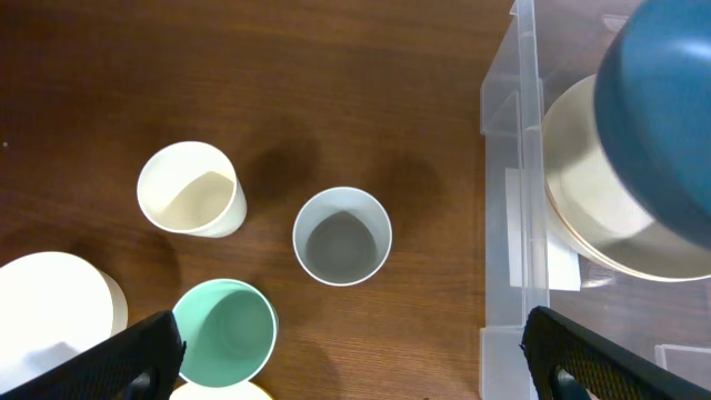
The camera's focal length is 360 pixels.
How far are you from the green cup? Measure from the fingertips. approximately 10.9 inches
